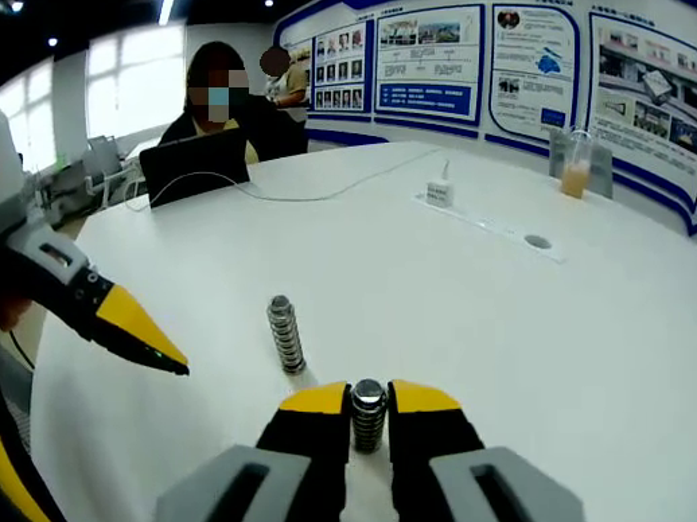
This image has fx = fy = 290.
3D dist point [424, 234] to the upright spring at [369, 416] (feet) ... 1
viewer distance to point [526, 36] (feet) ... 4
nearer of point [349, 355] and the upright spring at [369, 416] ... upright spring at [369, 416]
